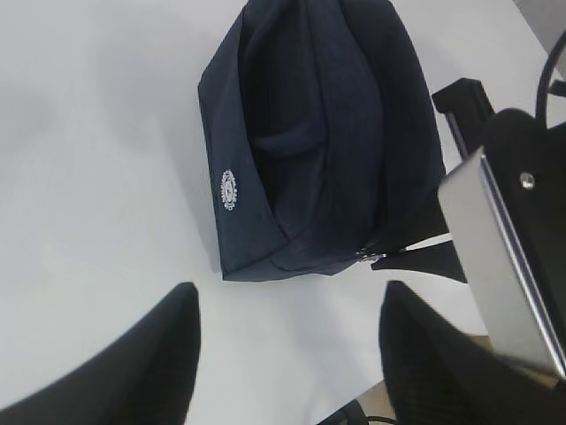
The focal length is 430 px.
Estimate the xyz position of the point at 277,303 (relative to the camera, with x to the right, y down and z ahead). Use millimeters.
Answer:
(-6, 100, 414)

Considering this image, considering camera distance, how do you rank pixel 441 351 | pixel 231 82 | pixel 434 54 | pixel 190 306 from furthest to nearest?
pixel 434 54 > pixel 231 82 > pixel 190 306 > pixel 441 351

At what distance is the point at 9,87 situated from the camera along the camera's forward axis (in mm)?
393

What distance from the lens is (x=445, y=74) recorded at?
1.959 ft

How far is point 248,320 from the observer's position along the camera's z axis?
1.313 feet

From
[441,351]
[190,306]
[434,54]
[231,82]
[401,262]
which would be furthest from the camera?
[434,54]

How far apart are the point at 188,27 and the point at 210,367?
34.9 cm

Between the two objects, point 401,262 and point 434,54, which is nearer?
point 401,262

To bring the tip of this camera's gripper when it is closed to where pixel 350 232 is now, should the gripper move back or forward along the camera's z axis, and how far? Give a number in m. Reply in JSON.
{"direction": "forward", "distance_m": 0.128}

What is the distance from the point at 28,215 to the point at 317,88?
268 millimetres

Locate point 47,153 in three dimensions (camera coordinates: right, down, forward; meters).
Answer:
(-0.208, -0.039, 0.387)

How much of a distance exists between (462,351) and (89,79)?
428 millimetres

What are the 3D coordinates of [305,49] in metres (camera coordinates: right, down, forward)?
(0.013, -0.090, 0.263)

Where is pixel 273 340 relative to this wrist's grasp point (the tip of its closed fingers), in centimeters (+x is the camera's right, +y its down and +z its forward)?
(-1.1, 9.9, 28.2)

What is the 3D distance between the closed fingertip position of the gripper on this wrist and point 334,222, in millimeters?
134

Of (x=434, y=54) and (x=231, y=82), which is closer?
(x=231, y=82)

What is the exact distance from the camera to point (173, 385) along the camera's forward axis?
0.095 metres

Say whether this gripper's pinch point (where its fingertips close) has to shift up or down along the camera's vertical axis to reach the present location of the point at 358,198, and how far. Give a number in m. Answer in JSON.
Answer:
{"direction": "up", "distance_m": 0.031}

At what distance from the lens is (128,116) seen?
423 millimetres

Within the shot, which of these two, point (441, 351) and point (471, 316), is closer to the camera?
point (441, 351)

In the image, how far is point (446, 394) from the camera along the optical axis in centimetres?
7.8

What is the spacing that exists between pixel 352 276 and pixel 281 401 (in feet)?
0.453

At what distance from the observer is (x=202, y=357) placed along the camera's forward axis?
14.84 inches

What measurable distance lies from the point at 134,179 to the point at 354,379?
280 millimetres

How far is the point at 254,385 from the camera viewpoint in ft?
1.261

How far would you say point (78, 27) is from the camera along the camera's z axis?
435mm

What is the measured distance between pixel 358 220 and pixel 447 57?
0.457 m
